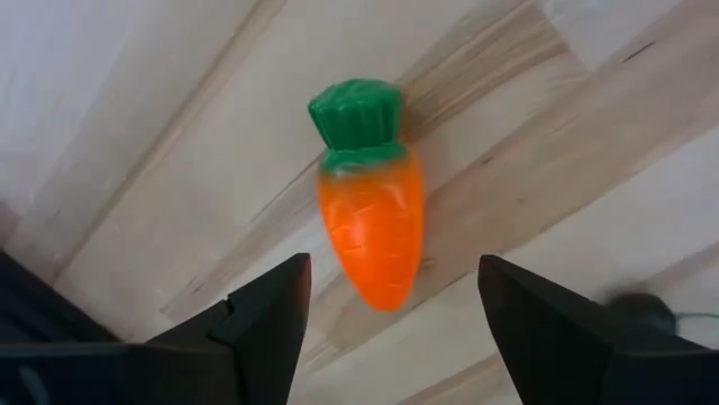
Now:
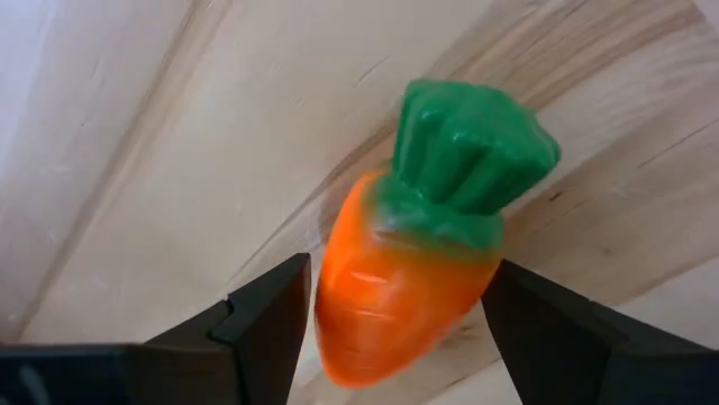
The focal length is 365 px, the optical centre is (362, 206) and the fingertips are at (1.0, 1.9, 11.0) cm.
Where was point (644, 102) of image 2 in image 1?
[539, 99]
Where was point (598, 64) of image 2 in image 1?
[508, 75]
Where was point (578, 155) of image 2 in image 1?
[499, 134]
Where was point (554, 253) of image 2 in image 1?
[486, 203]
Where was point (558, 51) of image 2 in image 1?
[486, 65]
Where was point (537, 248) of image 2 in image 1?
[475, 199]
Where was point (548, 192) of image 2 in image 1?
[481, 159]
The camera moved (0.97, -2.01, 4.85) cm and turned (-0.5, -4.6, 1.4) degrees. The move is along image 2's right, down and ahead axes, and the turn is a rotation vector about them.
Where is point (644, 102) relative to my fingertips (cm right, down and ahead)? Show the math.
In image 1: (539, 99)
Lens distortion: small
Without the rotation = (539, 99) rotated by (0.5, 4.6, -1.4) degrees = (574, 86)
Parallax in x = 574 - 644 = -70 px
Pixels from centre = 574 - 362 = 212 px
Depth = (focal length × move right - pixels from centre × move ahead) / parallax = (365 × 0.97 - 212 × 4.85) / (-70) = (354.05 - 1028.2) / (-70) = -674.15 / (-70) = 9.6 cm
Right of the camera = (x - centre x) × depth / focal length = (644 - 362) × 9.6 / 365 = 7.4 cm
Down from the camera = (y - centre y) × depth / focal length = (102 - 206) × 9.6 / 365 = -2.7 cm
From the fingertips = (right, down, depth) - fingertips = (7.4, -2.7, 9.6) - (1.0, 1.9, 11.0) = (6.4, -4.6, -1.4) cm
Between the fingers? no
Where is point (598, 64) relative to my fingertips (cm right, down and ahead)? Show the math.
In image 1: (508, 75)
Lens distortion: small
Without the rotation = (508, 75) rotated by (0.5, 4.6, -1.4) degrees = (540, 63)
Parallax in x = 540 - 598 = -58 px
Pixels from centre = 540 - 362 = 178 px
Depth = (focal length × move right - pixels from centre × move ahead) / parallax = (365 × 0.97 - 178 × 4.85) / (-58) = (354.05 - 863.3) / (-58) = -509.25 / (-58) = 8.8 cm
Right of the camera = (x - centre x) × depth / focal length = (598 - 362) × 8.8 / 365 = 5.7 cm
Down from the camera = (y - centre y) × depth / focal length = (64 - 206) × 8.8 / 365 = -3.4 cm
From the fingertips = (right, down, depth) - fingertips = (5.7, -3.4, 8.8) - (1.0, 1.9, 11.0) = (4.7, -5.3, -2.2) cm
Between the fingers? no
